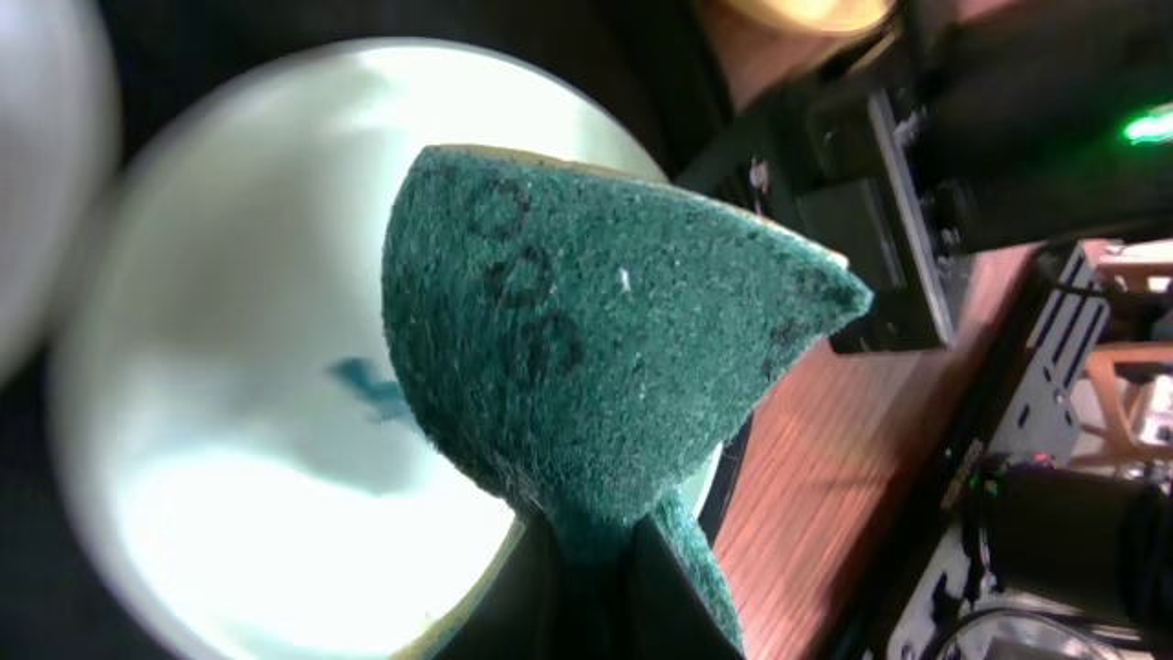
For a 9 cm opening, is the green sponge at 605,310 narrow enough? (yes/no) yes
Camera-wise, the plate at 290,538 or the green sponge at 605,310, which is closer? the green sponge
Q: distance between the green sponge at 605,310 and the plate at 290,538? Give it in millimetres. about 124 mm
